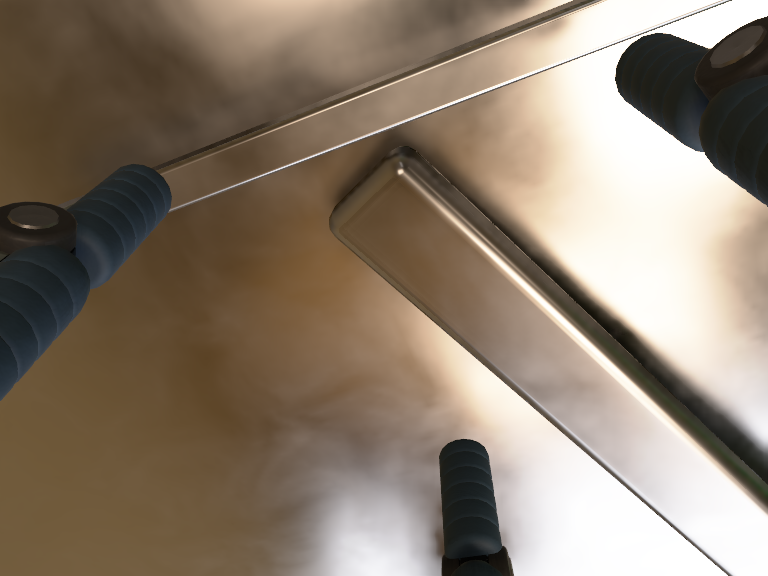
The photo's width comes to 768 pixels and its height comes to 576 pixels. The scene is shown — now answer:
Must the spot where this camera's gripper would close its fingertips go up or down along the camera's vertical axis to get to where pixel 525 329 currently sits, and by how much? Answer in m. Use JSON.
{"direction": "down", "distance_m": 0.024}

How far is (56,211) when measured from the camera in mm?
123

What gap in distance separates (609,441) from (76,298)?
0.814 feet

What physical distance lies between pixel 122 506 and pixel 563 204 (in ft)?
1.010

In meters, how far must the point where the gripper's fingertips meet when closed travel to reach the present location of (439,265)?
0.089

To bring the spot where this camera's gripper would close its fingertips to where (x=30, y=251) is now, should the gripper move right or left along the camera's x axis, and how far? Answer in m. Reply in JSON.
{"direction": "left", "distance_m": 0.072}

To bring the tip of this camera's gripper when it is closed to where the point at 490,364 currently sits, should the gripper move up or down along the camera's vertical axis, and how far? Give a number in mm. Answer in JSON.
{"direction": "down", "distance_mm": 41}

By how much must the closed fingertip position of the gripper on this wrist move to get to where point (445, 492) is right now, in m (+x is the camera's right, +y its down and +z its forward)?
(0.010, 0.067, 0.017)

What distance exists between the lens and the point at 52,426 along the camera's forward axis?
1.127ft

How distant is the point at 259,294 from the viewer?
0.967ft

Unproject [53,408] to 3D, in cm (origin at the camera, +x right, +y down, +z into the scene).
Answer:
(-17.8, 6.5, 33.7)

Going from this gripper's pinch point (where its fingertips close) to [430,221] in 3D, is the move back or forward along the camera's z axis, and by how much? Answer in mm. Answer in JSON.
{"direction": "forward", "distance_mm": 77}

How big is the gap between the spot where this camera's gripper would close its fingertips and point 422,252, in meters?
0.086

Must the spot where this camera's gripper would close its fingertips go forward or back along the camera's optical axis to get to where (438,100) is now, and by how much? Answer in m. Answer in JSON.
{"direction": "forward", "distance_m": 0.025}

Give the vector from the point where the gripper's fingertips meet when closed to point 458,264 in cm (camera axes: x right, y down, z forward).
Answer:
(2.2, -0.3, 8.6)

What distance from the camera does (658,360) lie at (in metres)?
0.306

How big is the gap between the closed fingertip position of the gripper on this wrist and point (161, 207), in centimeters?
6.5

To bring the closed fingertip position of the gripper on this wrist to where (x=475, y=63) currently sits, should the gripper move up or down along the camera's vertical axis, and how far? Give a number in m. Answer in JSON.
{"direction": "up", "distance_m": 0.060}

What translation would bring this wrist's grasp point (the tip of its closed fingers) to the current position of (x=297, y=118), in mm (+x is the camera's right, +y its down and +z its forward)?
(-35, -46, 29)

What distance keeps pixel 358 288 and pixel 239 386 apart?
0.088m
